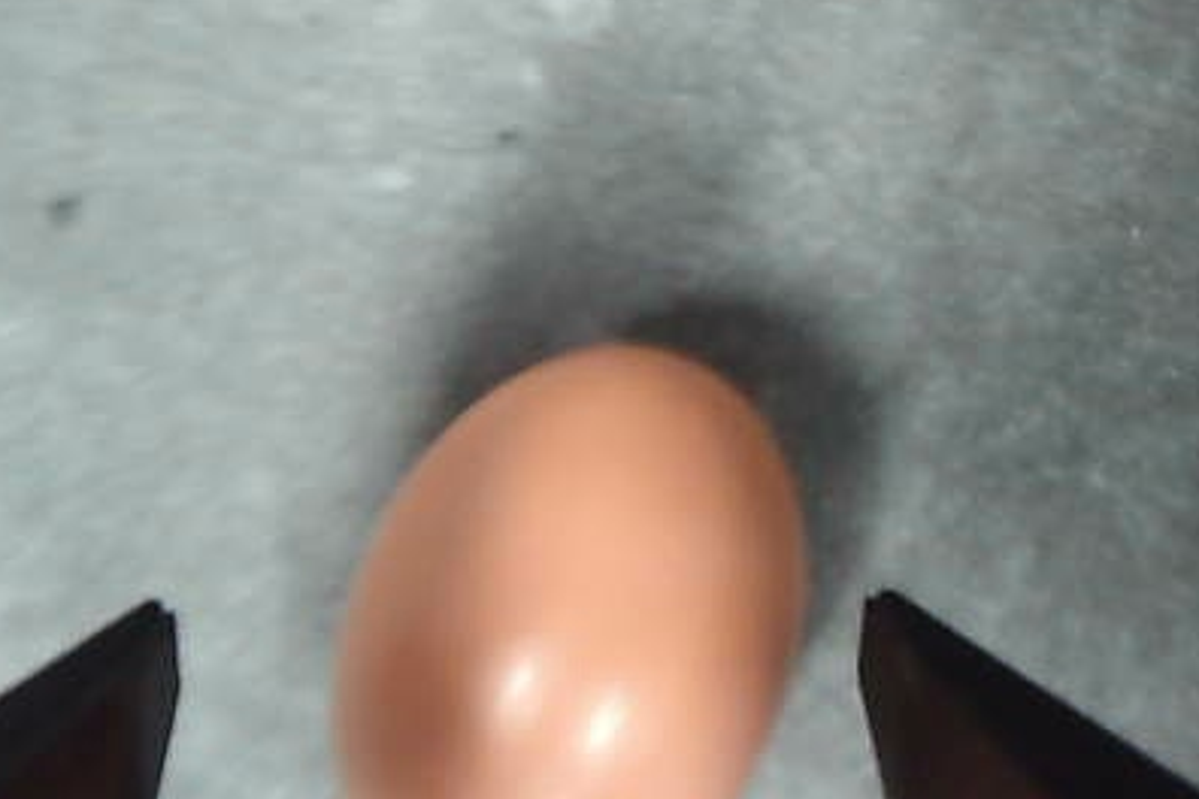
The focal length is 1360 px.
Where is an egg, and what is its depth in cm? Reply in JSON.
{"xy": [570, 637], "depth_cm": 12.0}
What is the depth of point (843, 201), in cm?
15.7
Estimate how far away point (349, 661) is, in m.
0.14
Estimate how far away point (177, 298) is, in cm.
17.0
